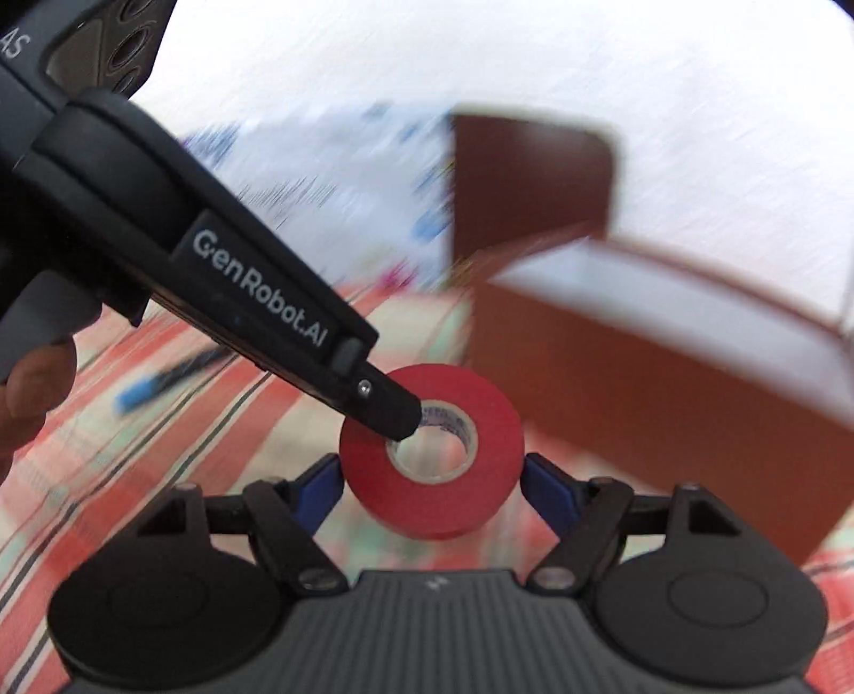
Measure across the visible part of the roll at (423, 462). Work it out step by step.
Physical size ≈ 6.0 cm
Edges: (373, 517), (495, 387)
Apparent size = sqrt((495 - 373)^2 + (517 - 387)^2) = 178 px
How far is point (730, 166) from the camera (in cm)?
36.6
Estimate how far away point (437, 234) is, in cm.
47.2
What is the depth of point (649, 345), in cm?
17.4
